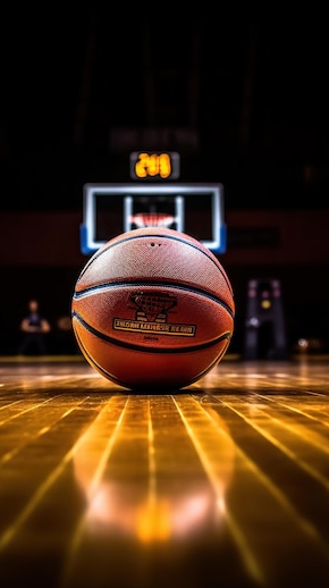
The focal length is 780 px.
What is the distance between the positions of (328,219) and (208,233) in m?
2.65

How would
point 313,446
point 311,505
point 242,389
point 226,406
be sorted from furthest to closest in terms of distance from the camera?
point 242,389 > point 226,406 > point 313,446 > point 311,505

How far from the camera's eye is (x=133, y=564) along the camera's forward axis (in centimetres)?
115

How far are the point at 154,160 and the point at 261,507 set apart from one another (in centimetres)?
1259

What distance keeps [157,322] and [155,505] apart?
7.57 feet

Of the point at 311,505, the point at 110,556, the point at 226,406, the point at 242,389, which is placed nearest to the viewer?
the point at 110,556

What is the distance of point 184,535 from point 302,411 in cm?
209

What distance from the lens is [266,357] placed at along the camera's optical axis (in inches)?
694

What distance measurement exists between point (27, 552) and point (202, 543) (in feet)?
0.91

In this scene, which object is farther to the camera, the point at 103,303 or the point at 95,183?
the point at 95,183

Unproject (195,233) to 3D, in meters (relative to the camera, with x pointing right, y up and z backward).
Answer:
(0.66, 1.28, -16.47)

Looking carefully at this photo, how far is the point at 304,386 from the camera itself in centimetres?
531

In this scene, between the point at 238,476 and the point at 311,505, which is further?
the point at 238,476

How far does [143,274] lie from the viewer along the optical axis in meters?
3.87

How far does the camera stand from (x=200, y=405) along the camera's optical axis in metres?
3.64

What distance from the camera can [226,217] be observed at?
1750 cm

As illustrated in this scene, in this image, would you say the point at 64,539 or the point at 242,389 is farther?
the point at 242,389

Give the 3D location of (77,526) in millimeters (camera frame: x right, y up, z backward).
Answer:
(-153, -409, -1384)

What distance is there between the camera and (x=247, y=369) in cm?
956

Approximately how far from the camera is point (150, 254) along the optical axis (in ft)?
13.0

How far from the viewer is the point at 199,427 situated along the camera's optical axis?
2.74m

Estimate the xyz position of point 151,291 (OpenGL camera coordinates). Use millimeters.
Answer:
(-64, 14, -3846)

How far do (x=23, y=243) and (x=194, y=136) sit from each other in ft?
15.4
